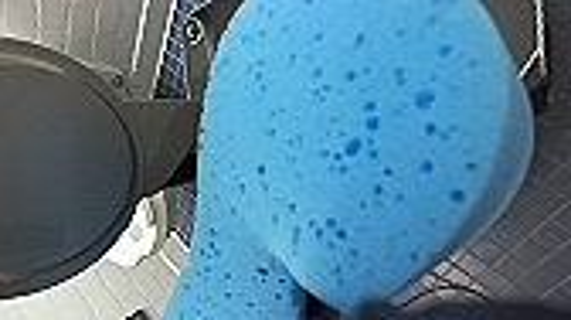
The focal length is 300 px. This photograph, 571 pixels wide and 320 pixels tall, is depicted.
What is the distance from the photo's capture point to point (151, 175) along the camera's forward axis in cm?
24.0

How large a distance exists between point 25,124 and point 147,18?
3.931ft

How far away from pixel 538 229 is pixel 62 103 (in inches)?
29.94

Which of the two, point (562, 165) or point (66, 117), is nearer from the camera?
point (66, 117)

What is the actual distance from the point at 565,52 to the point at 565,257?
1.230 ft

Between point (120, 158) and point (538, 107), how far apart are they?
50.5 centimetres

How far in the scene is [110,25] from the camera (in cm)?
107.9

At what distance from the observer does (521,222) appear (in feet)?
1.91

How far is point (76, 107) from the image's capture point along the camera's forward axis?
16.3 centimetres

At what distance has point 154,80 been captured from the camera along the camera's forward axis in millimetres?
1213

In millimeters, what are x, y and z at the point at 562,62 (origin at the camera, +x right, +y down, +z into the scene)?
(490, -171, 506)

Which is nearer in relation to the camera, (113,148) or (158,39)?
(113,148)

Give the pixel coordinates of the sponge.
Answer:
(358, 154)

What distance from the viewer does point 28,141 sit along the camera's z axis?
0.15 metres

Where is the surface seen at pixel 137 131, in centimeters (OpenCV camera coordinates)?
(-9.1, -2.1, 19.2)

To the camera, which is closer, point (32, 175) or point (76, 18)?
point (32, 175)

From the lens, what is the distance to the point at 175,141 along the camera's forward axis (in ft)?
0.82

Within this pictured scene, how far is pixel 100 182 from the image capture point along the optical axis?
174 mm
